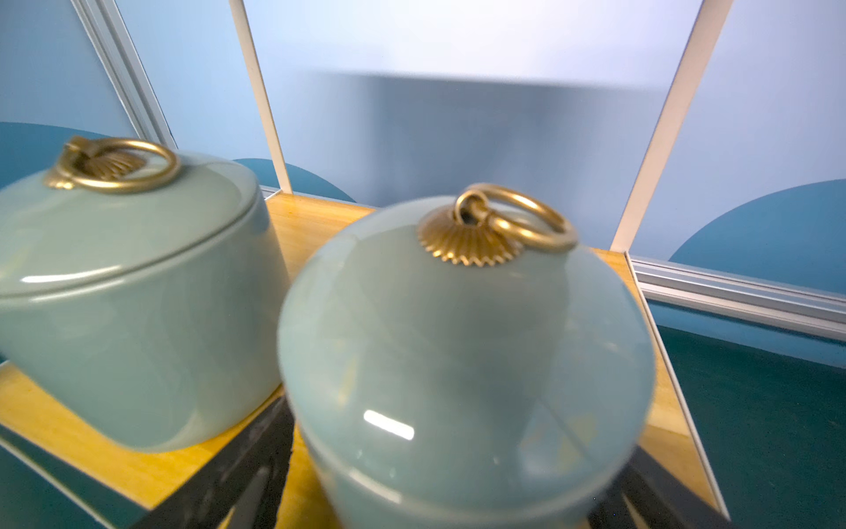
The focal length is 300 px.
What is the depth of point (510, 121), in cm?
34.0
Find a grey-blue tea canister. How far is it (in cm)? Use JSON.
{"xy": [145, 276], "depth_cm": 8.0}
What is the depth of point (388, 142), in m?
0.403
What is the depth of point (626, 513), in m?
0.068
